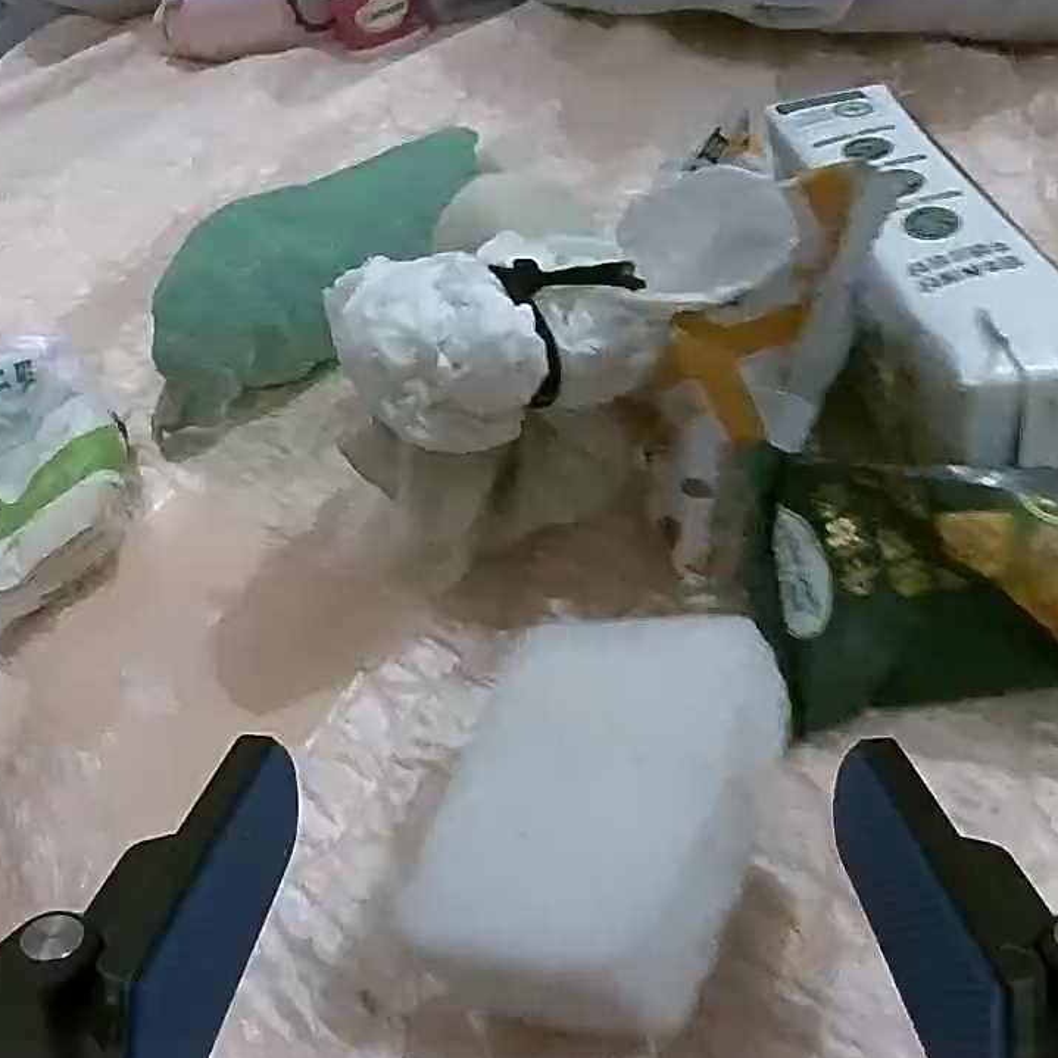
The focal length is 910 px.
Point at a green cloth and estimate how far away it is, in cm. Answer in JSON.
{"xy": [280, 270], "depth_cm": 24.7}
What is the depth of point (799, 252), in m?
0.14
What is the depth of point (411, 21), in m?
0.44
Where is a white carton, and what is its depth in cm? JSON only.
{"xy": [968, 270], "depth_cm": 14.5}
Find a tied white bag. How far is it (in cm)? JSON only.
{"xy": [471, 345], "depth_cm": 14.2}
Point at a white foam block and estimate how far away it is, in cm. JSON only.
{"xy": [586, 860], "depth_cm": 11.1}
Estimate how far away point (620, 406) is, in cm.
17.0
